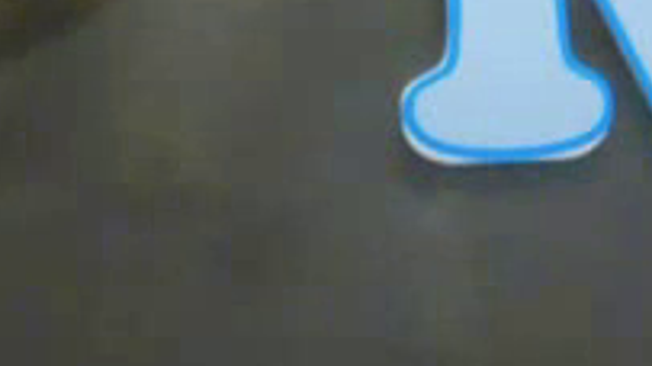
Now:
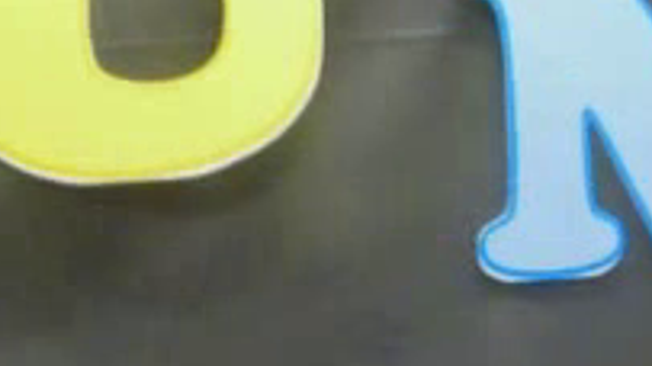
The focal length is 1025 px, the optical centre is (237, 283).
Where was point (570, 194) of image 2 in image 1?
[535, 39]
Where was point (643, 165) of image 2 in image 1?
[635, 4]
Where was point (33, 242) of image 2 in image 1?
out of view
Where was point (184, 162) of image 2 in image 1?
out of view
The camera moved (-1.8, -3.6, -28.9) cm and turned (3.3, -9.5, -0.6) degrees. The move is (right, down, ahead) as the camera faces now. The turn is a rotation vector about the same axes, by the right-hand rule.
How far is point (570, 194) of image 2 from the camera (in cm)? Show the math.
Match in image 1: (535, 39)
Lens distortion: too large to triangulate
Depth ≈ 78.8 cm
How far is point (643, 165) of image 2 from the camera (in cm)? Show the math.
Match in image 1: (635, 4)
Lens distortion: too large to triangulate
Depth ≈ 78.4 cm
